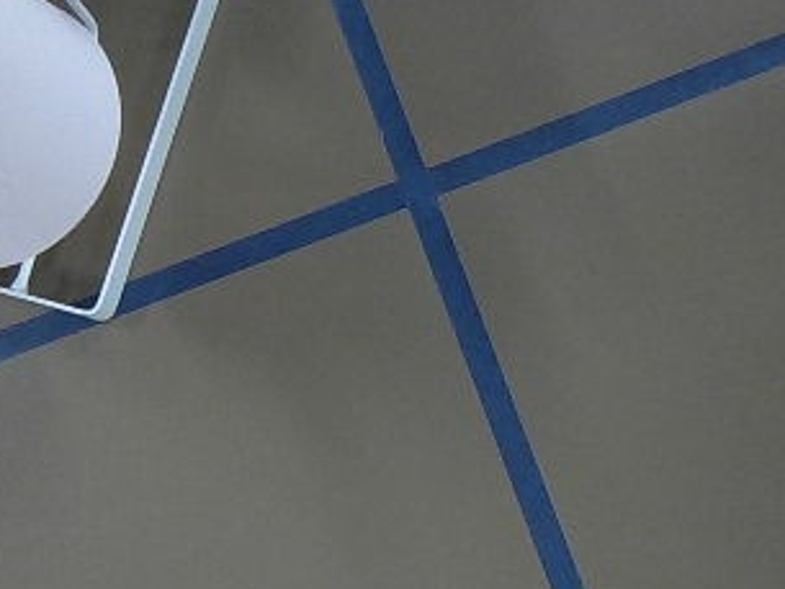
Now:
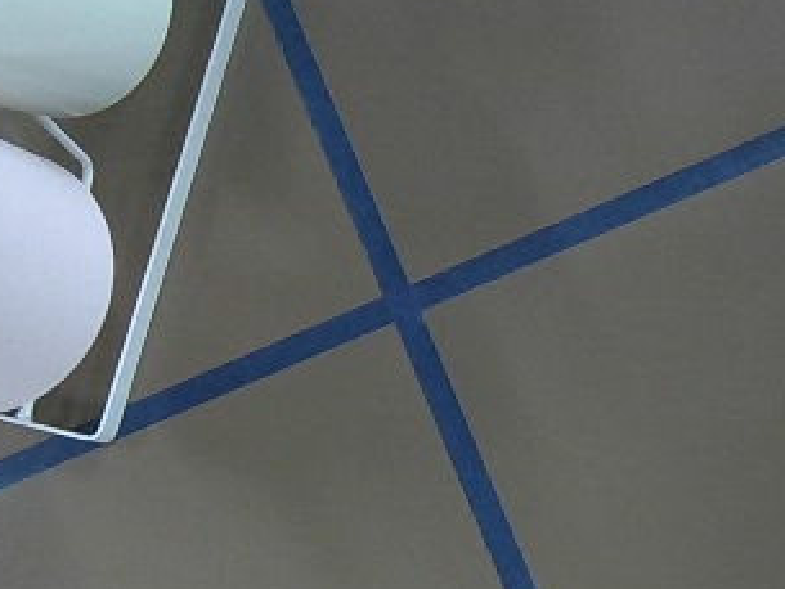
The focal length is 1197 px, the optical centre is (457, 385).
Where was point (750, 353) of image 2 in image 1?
[775, 253]
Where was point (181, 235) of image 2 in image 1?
[187, 112]
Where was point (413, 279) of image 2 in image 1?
[429, 163]
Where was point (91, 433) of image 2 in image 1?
[88, 308]
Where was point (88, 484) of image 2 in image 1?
[83, 361]
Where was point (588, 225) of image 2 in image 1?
[613, 114]
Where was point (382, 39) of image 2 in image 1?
out of view
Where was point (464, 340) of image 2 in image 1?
[479, 229]
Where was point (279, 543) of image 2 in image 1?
[280, 431]
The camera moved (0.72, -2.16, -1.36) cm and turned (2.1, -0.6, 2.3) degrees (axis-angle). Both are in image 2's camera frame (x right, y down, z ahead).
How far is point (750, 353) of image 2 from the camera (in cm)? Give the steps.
In image 1: (775, 253)
Lens distortion: small
With the camera's turn undone = (775, 253) rotated by (-2.1, 0.6, -2.3) degrees = (783, 284)
Disparity in y = 284 - 353 = -69 px
Pixels from centre = 284 - 385 = -101 px
Depth = (focal length * move down - pixels from centre * move ahead) / disparity = (1197 * (-2.16) - (-101) * (-1.36)) / (-69) = (-2585.52 - 137.36) / (-69) = -2722.88 / (-69) = 39.5 cm
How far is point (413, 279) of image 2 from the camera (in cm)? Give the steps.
In image 1: (429, 163)
Lens distortion: small
With the camera's turn undone = (429, 163) rotated by (-2.1, 0.6, -2.3) degrees = (434, 209)
Disparity in y = 209 - 279 = -70 px
Pixels from centre = 209 - 385 = -176 px
Depth = (focal length * move down - pixels from centre * move ahead) / disparity = (1197 * (-2.16) - (-176) * (-1.36)) / (-70) = (-2585.52 - 239.36) / (-70) = -2824.88 / (-70) = 40.4 cm
